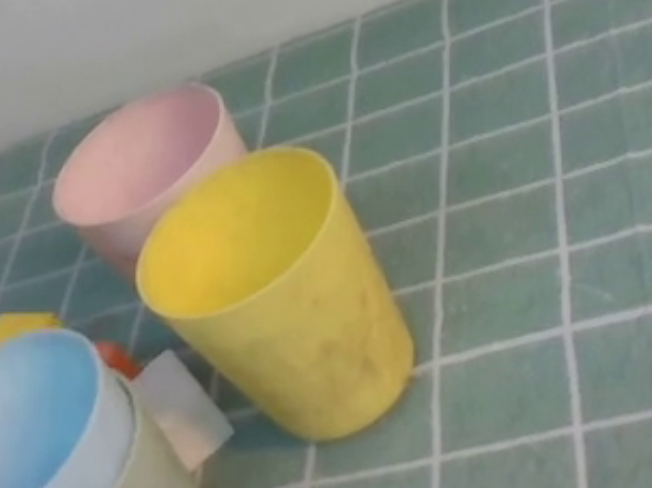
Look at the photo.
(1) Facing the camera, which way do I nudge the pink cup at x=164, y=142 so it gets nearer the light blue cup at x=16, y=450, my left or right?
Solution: right
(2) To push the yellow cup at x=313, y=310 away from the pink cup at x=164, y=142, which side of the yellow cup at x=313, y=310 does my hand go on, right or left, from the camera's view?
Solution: left
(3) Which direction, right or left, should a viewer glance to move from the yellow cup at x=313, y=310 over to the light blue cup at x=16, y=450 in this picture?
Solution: left
